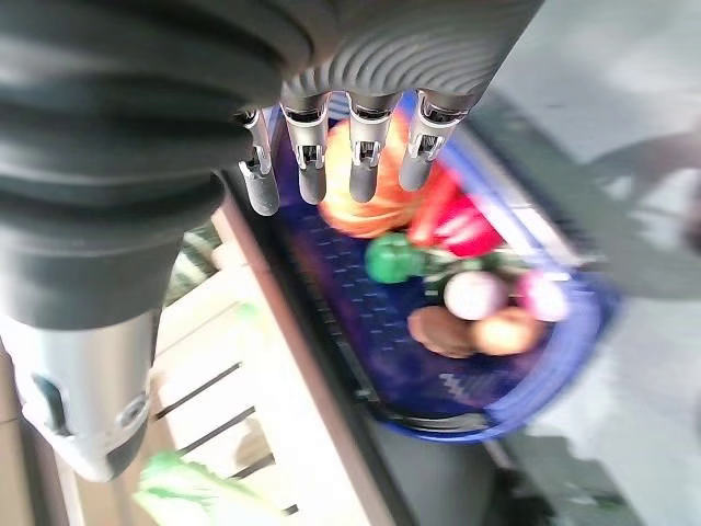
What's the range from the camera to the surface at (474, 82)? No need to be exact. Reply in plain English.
The surface at (474, 82) sits about 10 centimetres away.
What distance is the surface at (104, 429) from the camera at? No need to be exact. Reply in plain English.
Roughly 6 centimetres from the viewpoint.
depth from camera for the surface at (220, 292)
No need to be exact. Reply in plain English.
Looks like 47 centimetres.
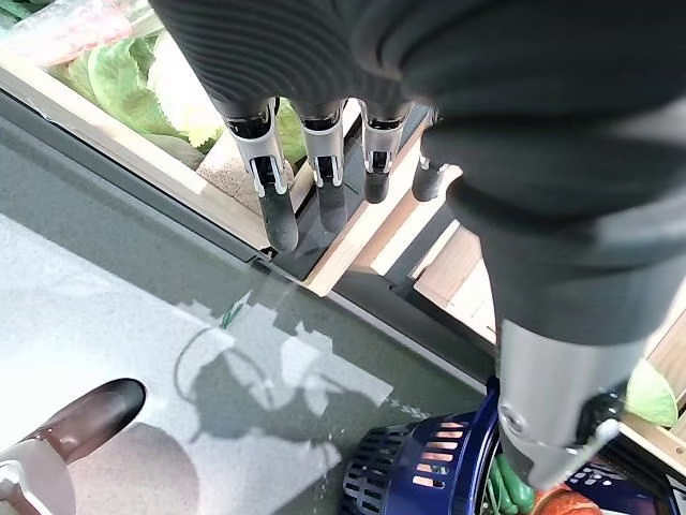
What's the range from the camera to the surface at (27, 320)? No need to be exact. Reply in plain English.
The surface at (27, 320) sits about 50 centimetres away.
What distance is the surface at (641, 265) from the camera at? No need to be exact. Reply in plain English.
Roughly 5 centimetres from the viewpoint.
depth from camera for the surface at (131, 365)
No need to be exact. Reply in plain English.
Looks like 54 centimetres.
